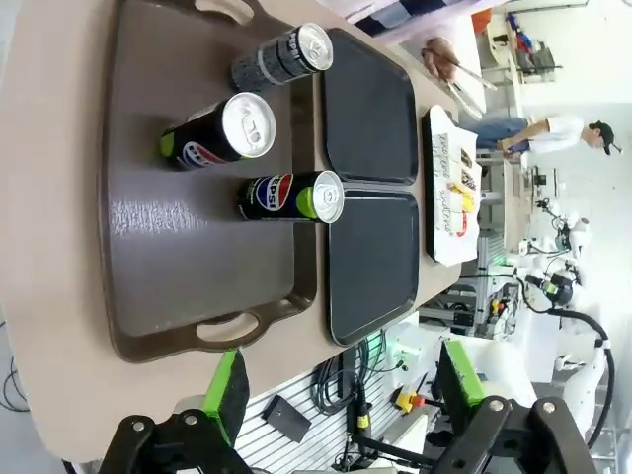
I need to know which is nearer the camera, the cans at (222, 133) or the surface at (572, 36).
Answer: Pretty sure it's the cans at (222, 133).
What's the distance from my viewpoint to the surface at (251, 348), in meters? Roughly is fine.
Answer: Roughly 0.43 m from the viewpoint.
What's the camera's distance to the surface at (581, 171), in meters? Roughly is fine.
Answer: It's 3.59 m away.
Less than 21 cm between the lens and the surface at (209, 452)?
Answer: Yes
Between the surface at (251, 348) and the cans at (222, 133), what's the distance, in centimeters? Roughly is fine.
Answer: ~28 cm
